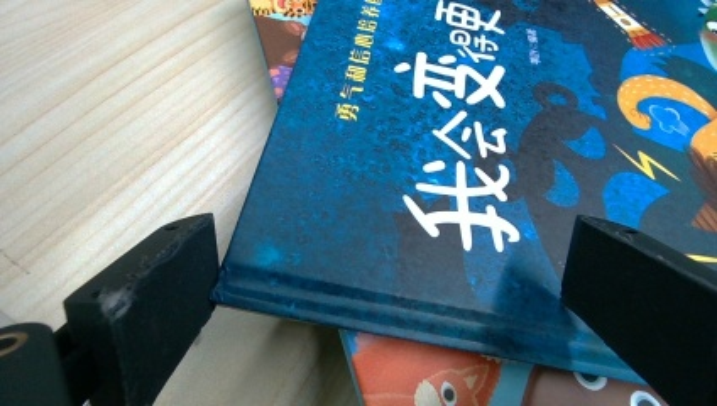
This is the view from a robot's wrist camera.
Question: Between the spot at pixel <423, 254> and the spot at pixel <704, 153>, how far is it in inches? Leave out the unit.
Answer: 4.8

Question: Of the spot at pixel <308, 327> and the spot at pixel <423, 254>, which sits deeper in the scene?
Answer: spot at pixel <308, 327>

Question: Looking at this photo, would you say the spot at pixel <704, 153> is nearer to the camera than the spot at pixel <489, 239>? True or false?
Answer: false

Question: Compute the depth of the spot at pixel <200, 142> in camera coordinates. Report lengths in inches. Leave out the unit.
Answer: 6.1

